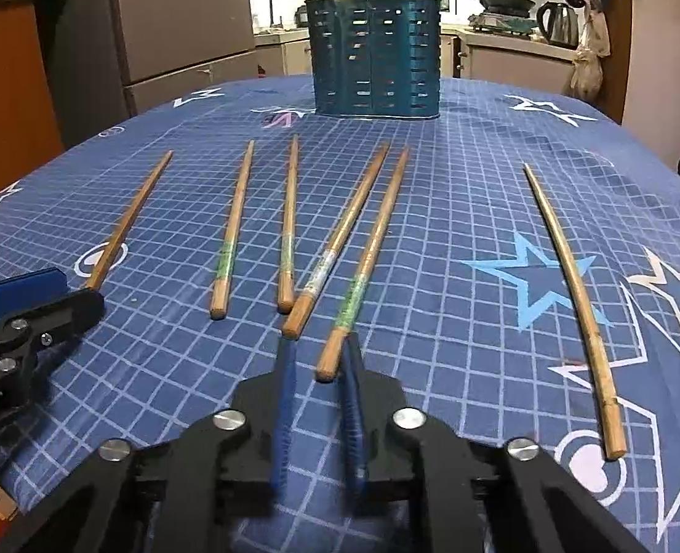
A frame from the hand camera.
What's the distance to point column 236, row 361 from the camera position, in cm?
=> about 13.5 centimetres
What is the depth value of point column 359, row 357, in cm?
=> about 11.2 centimetres
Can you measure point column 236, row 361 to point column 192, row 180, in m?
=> about 0.193 metres
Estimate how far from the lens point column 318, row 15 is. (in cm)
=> about 33.9 centimetres
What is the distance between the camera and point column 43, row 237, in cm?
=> about 22.0 centimetres
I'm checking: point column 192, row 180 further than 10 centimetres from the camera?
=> yes
